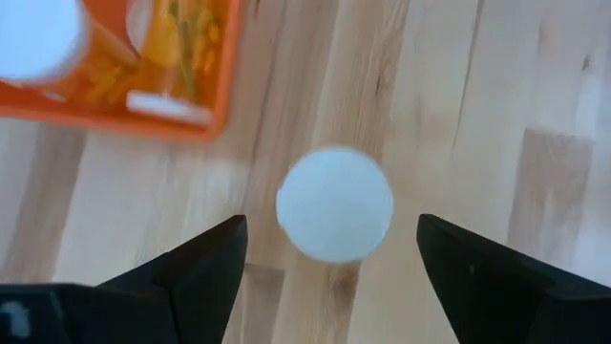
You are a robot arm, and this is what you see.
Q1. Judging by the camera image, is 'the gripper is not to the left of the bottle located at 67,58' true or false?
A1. true

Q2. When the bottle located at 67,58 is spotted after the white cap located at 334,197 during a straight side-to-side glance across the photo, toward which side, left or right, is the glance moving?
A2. left

